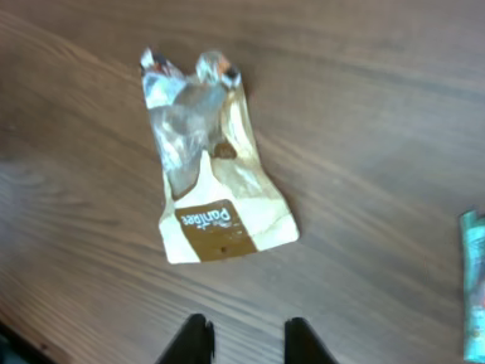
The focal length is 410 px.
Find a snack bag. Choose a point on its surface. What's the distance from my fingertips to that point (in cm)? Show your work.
Where the fingertips would meet: at (257, 337), depth: about 9.5 cm
Snack bag: at (227, 218), depth: about 38.4 cm
Ahead = object depth - fingertip depth = 38.4 - 9.5 = 28.9 cm
Right of the fingertips: about -2.9 cm
Down from the fingertips: about -0.6 cm
Distance = sqrt(ahead^2 + right^2 + down^2) = sqrt(28.9^2 + (-2.9)^2 + (-0.6)^2) = 29.1 cm
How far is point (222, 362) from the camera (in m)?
0.429
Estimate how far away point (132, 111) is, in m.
0.455
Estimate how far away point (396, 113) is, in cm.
36.8
